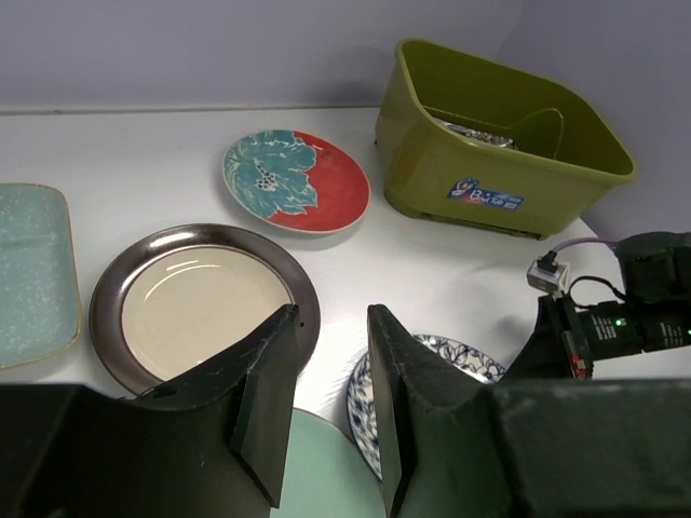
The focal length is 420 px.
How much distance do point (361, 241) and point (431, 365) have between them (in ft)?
1.67

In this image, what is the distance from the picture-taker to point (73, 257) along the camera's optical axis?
430 millimetres

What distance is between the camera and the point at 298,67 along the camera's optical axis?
0.72 metres

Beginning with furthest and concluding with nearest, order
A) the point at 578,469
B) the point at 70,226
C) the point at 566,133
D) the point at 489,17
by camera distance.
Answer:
the point at 489,17
the point at 566,133
the point at 70,226
the point at 578,469

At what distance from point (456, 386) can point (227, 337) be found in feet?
1.29

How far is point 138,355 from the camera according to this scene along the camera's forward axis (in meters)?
0.40

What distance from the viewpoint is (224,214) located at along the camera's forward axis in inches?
21.49

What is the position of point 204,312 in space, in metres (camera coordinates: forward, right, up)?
(0.447, -0.152, -0.050)

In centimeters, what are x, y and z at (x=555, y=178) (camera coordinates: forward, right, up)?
(58.4, 28.8, 12.0)

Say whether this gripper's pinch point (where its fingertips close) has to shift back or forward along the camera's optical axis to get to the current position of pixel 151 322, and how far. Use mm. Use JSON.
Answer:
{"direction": "forward", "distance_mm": 271}

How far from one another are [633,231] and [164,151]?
805 millimetres

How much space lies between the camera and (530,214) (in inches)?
25.41

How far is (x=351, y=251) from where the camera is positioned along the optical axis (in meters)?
0.58

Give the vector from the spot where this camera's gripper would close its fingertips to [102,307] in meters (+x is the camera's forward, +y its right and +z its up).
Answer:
(0.252, -0.230, -0.024)

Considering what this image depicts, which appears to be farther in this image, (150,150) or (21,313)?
(150,150)

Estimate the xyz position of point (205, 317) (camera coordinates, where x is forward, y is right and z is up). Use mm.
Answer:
(443, -150, -56)

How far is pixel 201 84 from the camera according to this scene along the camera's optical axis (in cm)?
65.9

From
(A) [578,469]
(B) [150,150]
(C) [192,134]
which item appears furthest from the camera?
(C) [192,134]

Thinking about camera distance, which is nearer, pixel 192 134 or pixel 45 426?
pixel 45 426

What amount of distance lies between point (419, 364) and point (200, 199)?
1.694ft

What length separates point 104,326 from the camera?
1.285 feet

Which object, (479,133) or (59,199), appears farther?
(479,133)

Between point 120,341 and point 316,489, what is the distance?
22.5cm

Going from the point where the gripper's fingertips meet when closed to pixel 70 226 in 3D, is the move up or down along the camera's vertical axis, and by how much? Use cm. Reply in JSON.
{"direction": "up", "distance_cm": 5.8}

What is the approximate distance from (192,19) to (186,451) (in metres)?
0.67

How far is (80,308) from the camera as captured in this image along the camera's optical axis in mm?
399

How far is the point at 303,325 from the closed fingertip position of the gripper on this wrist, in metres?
0.32
